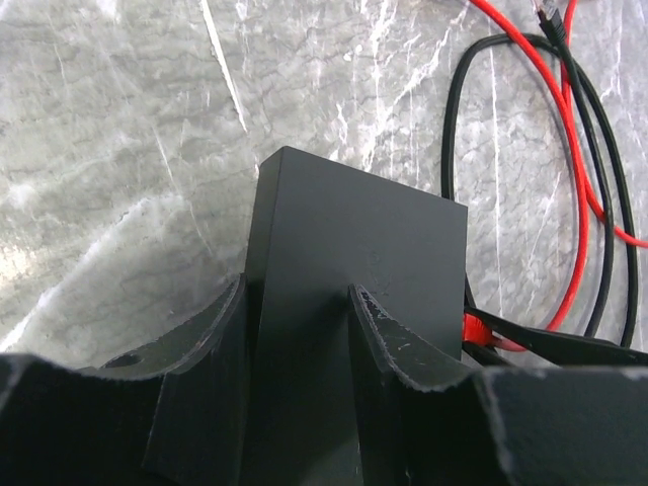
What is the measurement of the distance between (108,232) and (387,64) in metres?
0.167

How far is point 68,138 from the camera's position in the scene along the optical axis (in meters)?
0.132

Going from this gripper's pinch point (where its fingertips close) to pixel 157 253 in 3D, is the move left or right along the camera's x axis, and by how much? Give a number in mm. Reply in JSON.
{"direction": "left", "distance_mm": 54}

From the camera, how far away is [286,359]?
0.138m

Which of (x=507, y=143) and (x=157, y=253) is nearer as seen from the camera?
(x=157, y=253)

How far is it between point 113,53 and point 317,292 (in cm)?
11.4

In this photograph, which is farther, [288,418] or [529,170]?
[529,170]

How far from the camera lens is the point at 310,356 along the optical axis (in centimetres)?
14.3

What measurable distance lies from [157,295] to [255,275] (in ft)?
0.117

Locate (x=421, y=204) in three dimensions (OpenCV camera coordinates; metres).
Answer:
(0.044, -0.019, 0.178)

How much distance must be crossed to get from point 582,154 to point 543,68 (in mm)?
86

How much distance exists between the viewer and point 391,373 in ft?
0.225

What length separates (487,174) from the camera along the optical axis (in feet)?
0.844

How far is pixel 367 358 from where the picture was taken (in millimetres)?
91

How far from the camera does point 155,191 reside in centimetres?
14.5

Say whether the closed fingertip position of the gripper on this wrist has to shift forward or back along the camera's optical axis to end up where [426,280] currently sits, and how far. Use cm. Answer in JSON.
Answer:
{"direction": "forward", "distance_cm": 2.5}

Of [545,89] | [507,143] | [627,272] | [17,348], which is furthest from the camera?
[627,272]

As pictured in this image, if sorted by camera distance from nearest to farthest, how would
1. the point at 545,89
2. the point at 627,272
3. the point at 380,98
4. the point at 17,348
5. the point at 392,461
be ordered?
the point at 392,461
the point at 17,348
the point at 380,98
the point at 545,89
the point at 627,272

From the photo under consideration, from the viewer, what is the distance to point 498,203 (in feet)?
0.857

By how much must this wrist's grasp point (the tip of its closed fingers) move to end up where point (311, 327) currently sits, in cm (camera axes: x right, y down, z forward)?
(0.2, 1.2, -0.5)

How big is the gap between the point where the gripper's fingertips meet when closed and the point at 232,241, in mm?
37

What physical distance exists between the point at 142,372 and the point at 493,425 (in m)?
0.058

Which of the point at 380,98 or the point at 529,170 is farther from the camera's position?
the point at 529,170

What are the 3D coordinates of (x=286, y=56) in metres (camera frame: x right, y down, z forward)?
(-0.017, -0.087, 0.182)

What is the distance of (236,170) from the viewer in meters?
0.163

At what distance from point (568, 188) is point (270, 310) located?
0.288m

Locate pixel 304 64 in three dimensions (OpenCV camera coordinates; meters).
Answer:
(-0.009, -0.086, 0.187)
